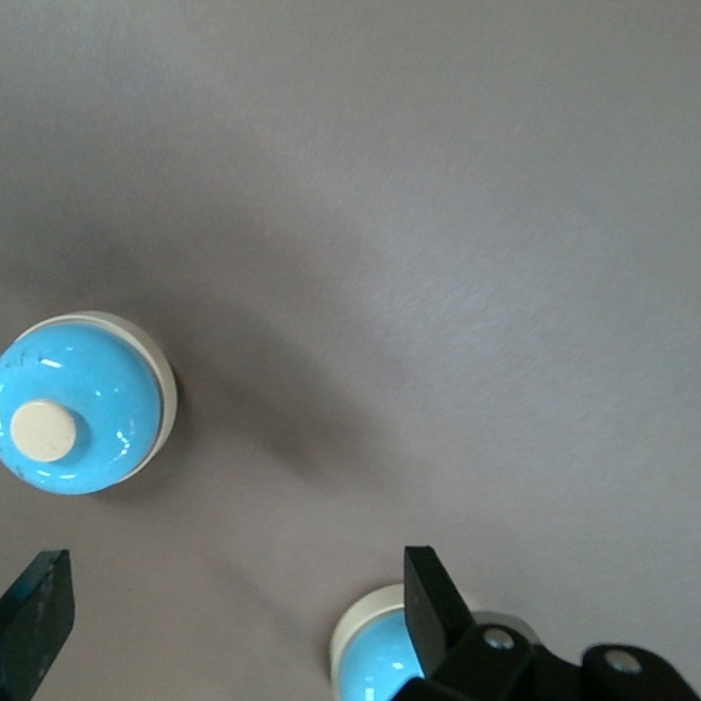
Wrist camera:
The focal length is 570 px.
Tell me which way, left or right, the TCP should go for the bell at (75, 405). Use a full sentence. To line up with the bell at (75, 405), the gripper must shift left.
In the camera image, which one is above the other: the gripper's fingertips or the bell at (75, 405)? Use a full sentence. The bell at (75, 405) appears above the gripper's fingertips in the camera image.
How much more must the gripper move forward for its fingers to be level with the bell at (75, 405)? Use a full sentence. The forward distance from the fingertips along the gripper's axis to the bell at (75, 405) is 0.6 inches.
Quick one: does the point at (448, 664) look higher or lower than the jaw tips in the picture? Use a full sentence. In the picture, the point at (448, 664) appears lower than the jaw tips.
